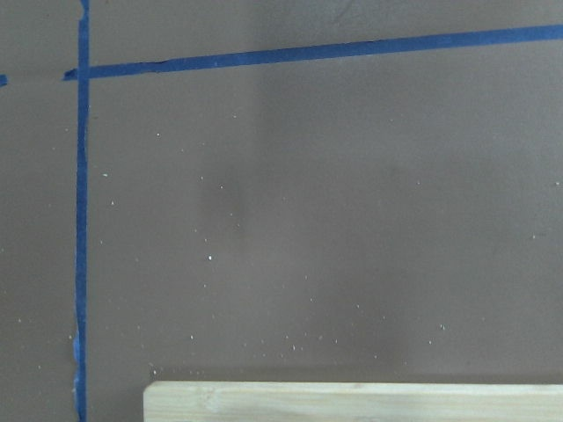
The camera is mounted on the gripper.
Of the surface at (x=179, y=347) and the surface at (x=515, y=390), the one with the larger depth is the surface at (x=179, y=347).
The z-distance from the camera to the surface at (x=359, y=14) is 0.299 m.
Of the two, the surface at (x=9, y=282) and the surface at (x=383, y=251), the farther is the surface at (x=9, y=282).
The range from the camera to the surface at (x=281, y=226) is 0.304 m.
Relative to the camera, the surface at (x=525, y=114) sits at a depth of 0.279 m.
